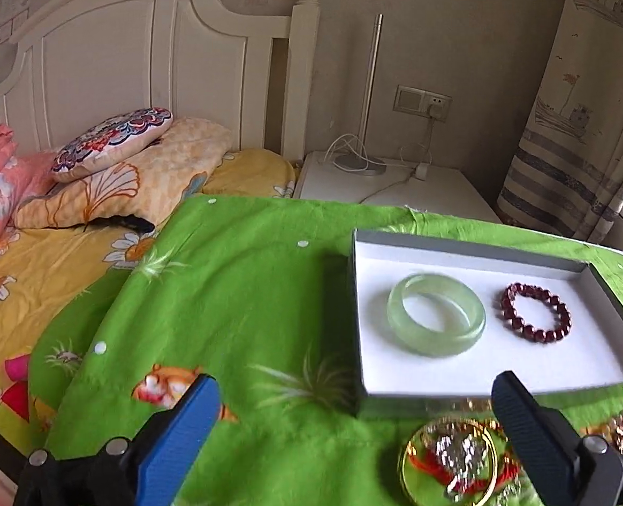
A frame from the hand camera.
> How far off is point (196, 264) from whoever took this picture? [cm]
28.9
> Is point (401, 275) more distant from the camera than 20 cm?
yes
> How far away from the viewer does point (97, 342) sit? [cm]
20.6
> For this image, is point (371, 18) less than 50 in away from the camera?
yes
